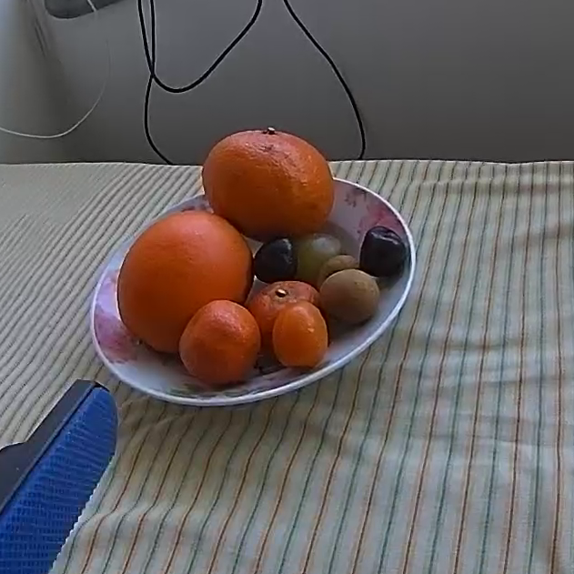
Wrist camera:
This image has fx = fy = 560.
Which sideways nudge to the tiny orange fruit at pixel (221, 336) is the risky one with the dark round fruit at pixel (383, 249) nearby, left or right from the camera's view?
right
If this photo were flipped top-to-bottom, which side of the dark round fruit at pixel (383, 249) would the tiny orange fruit at pixel (221, 336) be on: left or right?
left
